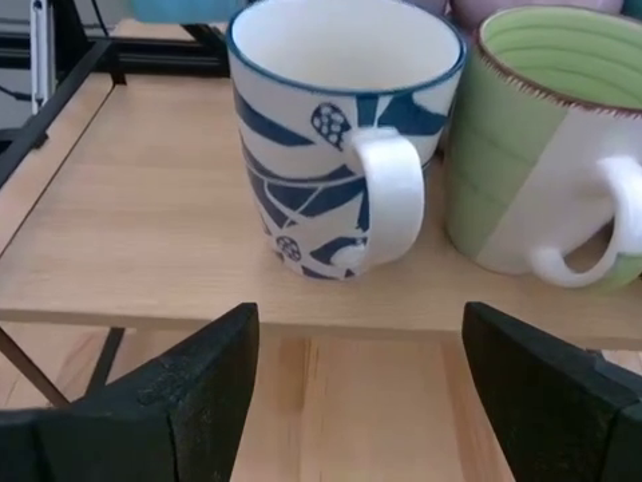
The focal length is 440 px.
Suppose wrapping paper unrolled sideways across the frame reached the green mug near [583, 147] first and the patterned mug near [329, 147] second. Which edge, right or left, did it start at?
Right
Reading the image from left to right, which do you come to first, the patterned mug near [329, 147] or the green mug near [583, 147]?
The patterned mug
